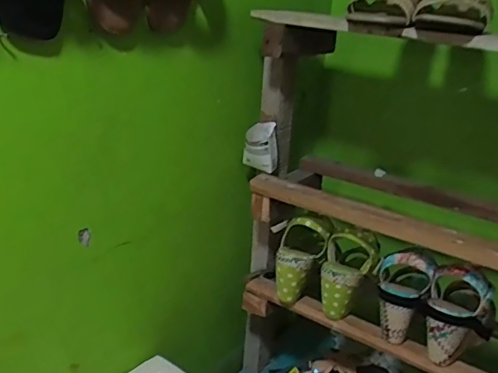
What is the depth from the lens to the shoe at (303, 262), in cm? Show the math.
Opposite edges: (315, 218), (280, 302)
Actual size across the line of sight ≈ 15.4 cm
Apparent size = √((315 − 280)² + (302 − 218)²) = 91 px
Focal length ≈ 530 px
Depth = focal length × actual size ÷ apparent size = 530 × 15.4 ÷ 91 = 89.7 cm
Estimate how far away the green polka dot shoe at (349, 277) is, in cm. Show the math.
Opposite edges: (362, 239), (324, 315)
Actual size across the line of sight ≈ 13.5 cm
Apparent size = √((362 − 324)² + (315 − 239)²) = 85 px
Depth = focal length × actual size ÷ apparent size = 530 × 13.5 ÷ 85 = 84.2 cm
